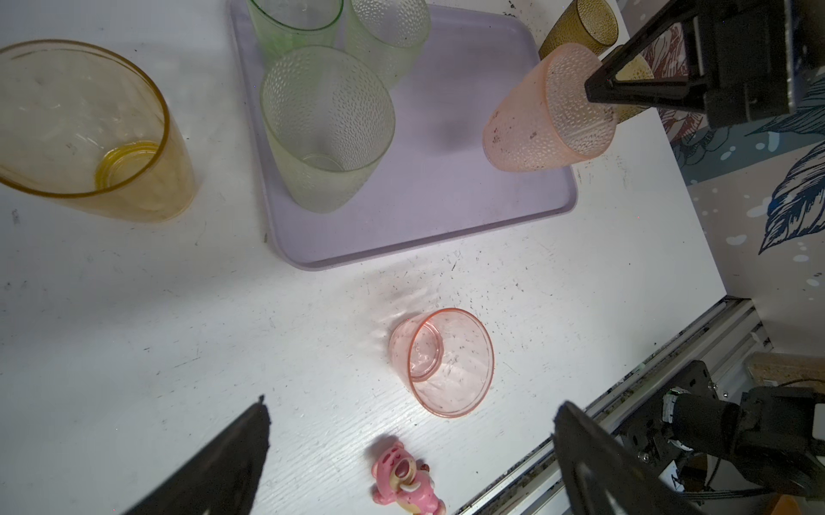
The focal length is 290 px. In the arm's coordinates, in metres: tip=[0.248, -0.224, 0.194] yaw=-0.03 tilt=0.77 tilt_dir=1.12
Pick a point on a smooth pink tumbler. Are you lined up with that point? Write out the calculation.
Smooth pink tumbler: pixel (441, 361)
Spot straight below the gripper: (333, 356)
Error right in the picture ≈ 0.105 m
Error up in the picture ≈ -0.009 m
Picture right, in the arm's axes = (cos(yaw), sin(yaw)) = (cos(-0.03), sin(-0.03)) = (1.000, -0.030)
Picture up, in the arm's axes = (-sin(yaw), cos(yaw)) = (0.030, 1.000)
Move = error right × picture right + error up × picture up = 0.105 × (1.000, -0.030) + (-0.009) × (0.030, 1.000) = (0.105, -0.012) m
Target = tip + move = (0.248, -0.224) + (0.105, -0.012) = (0.353, -0.236) m
Length of the move = √(0.105² + (-0.012)²) = 0.106 m
Lined up (within 0.02 m)? 0.106 ≥ 0.02, so no
